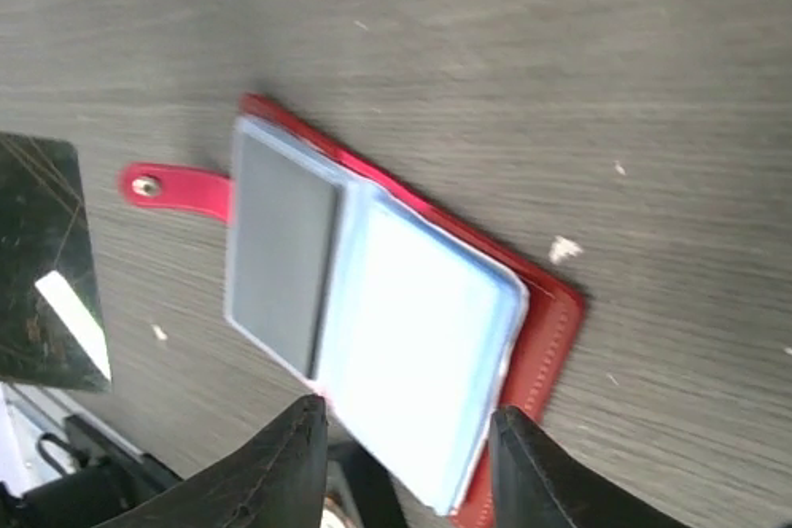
To place the black card at (11,318) at the red holder at (190,188), would a person move it down or up in the picture?
Up
Getting the red holder at (190,188) to the black card at (11,318) means moving it which way on screen, right or left?
Left
Would a 1 inch forward shift leave the gripper's fingertips beyond the black card at (11,318)?
Nope
In camera depth, does carrying the black card at (11,318) to the red holder at (190,188) take it farther from the lens or closer to the lens?
Farther
